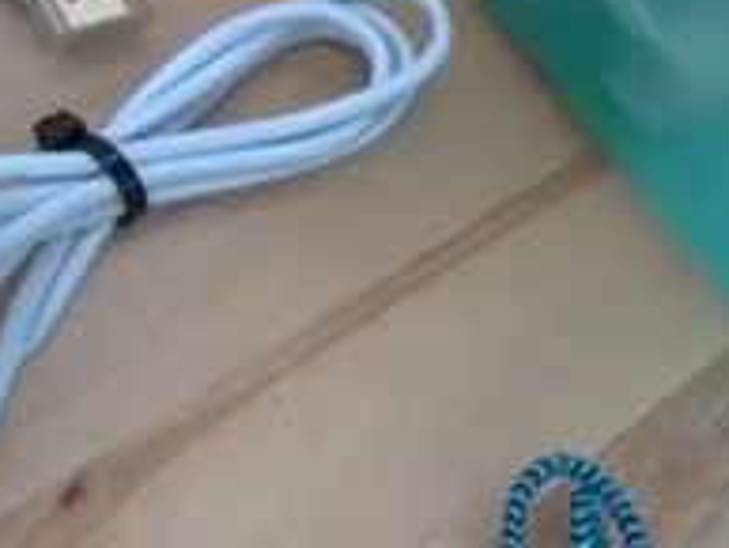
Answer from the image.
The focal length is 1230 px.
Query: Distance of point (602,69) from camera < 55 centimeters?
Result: Yes
